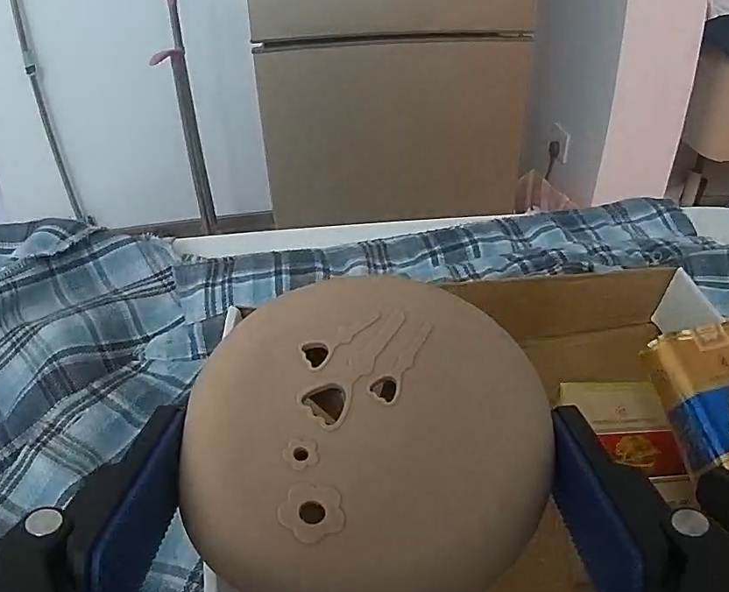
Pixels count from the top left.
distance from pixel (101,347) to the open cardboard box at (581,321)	26cm
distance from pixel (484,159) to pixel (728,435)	96cm
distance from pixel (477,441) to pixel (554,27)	147cm
